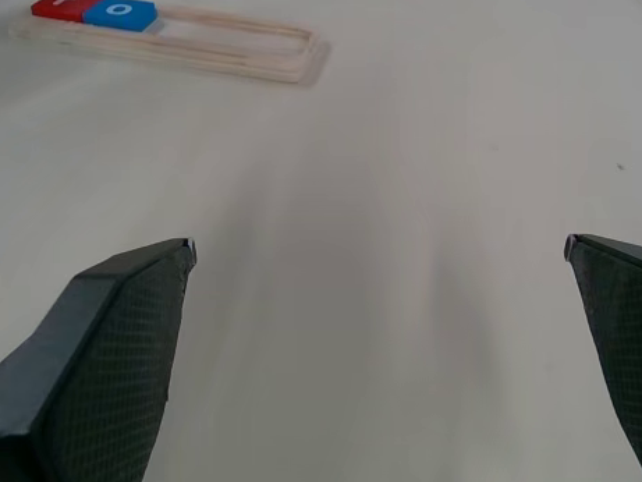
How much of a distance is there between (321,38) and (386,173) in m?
0.131

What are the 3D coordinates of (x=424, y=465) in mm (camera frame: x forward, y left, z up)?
(153, -29, -62)

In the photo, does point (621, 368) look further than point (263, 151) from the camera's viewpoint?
No

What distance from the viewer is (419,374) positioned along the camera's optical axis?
175 millimetres

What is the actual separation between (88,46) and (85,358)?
29.9cm

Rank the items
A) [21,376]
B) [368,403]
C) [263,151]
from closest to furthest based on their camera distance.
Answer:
[21,376]
[368,403]
[263,151]

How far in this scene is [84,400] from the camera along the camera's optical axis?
0.210 feet

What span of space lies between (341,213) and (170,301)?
0.146 meters

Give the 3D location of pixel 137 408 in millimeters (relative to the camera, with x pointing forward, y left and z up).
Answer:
(76, 25, -22)

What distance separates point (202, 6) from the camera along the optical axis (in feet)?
1.174

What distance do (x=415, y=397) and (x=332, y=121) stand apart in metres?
0.159

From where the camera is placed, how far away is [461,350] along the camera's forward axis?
181 millimetres

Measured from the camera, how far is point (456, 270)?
0.685 ft

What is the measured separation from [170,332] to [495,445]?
4.23 inches

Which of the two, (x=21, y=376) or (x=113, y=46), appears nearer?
(x=21, y=376)

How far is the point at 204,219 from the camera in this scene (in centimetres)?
22.2

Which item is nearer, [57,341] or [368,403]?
[57,341]

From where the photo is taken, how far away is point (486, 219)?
231 mm

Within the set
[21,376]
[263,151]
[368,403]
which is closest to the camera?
[21,376]

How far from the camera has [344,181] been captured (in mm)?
250

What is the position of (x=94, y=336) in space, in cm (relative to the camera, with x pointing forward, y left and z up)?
(6.6, 2.6, -1.1)

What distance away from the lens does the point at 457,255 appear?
215 millimetres

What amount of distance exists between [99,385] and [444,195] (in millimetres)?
199
